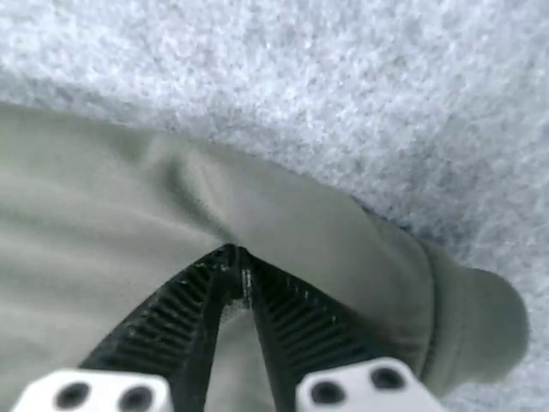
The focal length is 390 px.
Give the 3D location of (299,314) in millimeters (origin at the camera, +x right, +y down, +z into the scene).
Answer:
(8, 29, 99)

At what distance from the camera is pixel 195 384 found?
0.291 ft

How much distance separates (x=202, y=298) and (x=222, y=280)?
0.042 ft

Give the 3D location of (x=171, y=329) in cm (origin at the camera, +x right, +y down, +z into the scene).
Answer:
(-2.3, 3.0, 9.3)

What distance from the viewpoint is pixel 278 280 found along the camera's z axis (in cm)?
11.4

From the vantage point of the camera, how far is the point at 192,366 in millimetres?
87

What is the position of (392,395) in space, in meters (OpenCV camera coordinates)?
(0.023, 0.036, 0.072)

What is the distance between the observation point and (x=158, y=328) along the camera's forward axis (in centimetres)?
9.3

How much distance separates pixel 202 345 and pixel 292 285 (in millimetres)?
30

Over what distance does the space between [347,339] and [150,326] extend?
0.046 meters

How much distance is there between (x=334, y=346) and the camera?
3.47 inches

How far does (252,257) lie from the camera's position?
5.09 inches

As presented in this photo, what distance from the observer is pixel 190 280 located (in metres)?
0.111

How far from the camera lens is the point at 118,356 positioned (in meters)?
0.083

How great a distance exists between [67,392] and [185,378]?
0.022 meters

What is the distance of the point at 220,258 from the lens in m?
0.124
